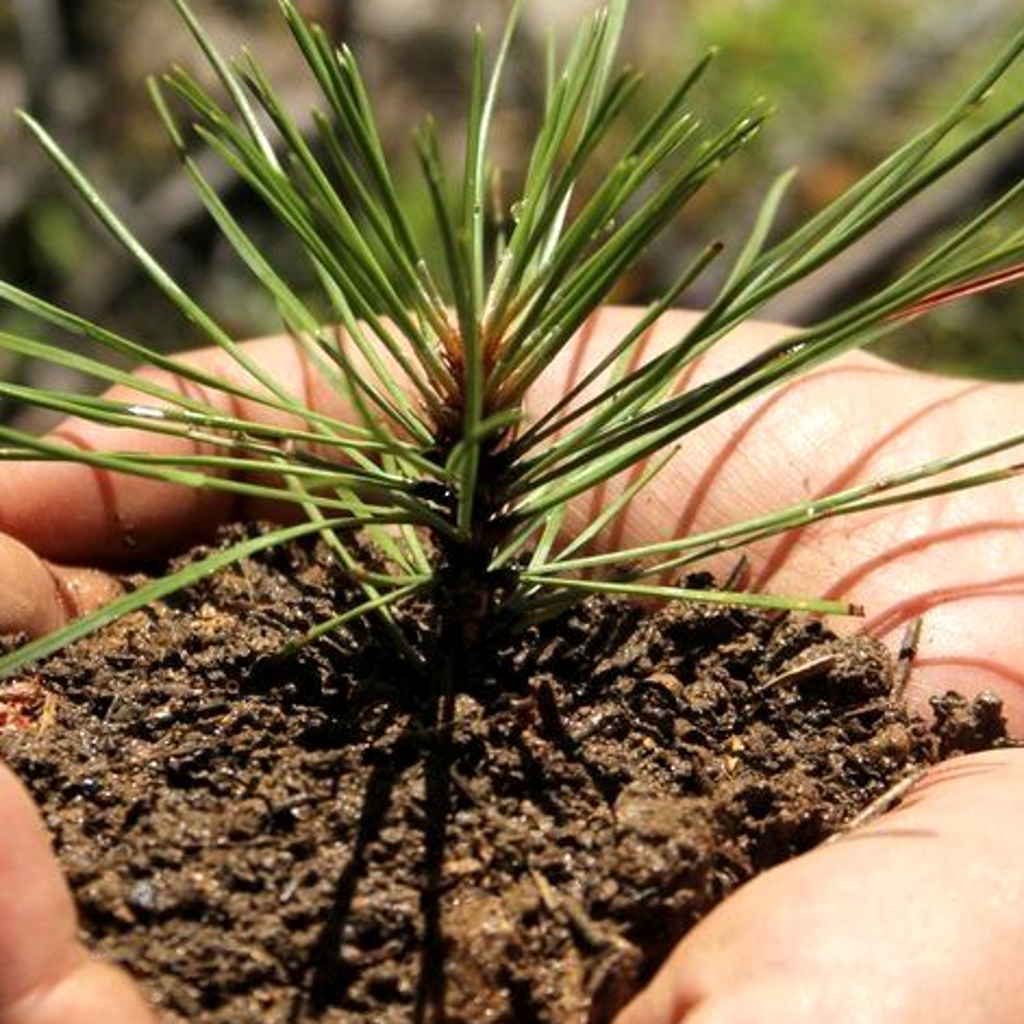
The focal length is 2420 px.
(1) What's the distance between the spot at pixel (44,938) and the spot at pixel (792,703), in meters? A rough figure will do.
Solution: 0.08
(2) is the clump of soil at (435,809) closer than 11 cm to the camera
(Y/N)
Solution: N
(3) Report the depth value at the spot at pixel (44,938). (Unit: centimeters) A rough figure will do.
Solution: 21
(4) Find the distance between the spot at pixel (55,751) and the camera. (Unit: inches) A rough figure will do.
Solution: 9
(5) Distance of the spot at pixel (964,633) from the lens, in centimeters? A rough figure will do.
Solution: 27
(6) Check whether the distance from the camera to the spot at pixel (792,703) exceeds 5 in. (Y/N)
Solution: Y
